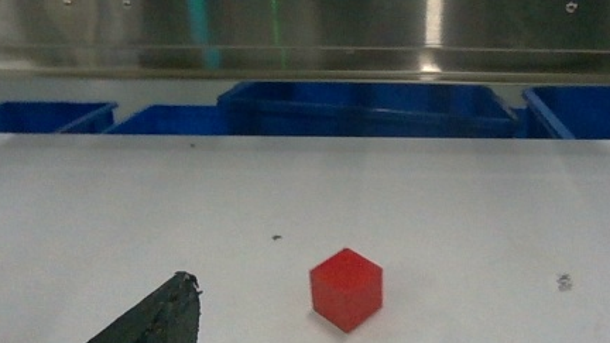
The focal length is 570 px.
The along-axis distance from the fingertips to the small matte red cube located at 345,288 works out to 195 millimetres.
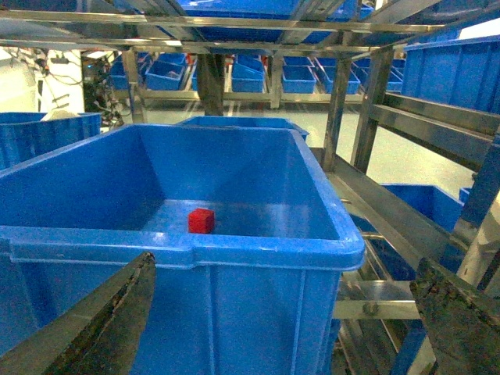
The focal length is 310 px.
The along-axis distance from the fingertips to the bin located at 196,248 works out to 84 millimetres.
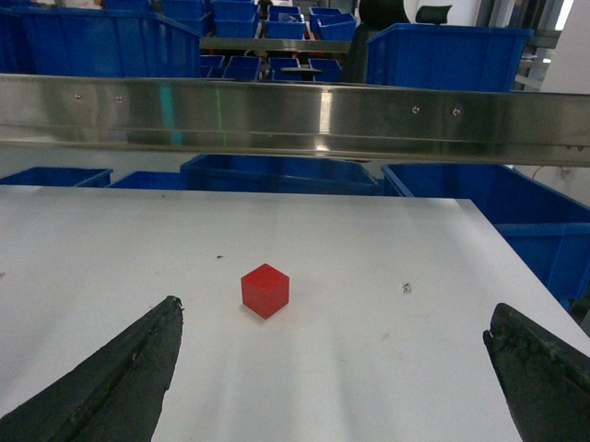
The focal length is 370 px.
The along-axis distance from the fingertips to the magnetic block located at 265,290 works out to 202 millimetres.
